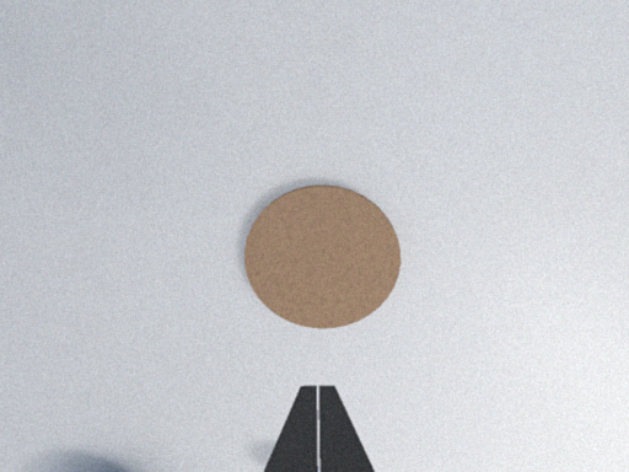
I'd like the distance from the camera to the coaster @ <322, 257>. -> 9.0 inches
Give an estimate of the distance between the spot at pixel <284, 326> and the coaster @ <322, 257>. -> 2.3 inches
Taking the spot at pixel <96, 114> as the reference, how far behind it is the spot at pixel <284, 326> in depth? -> 1.8 inches
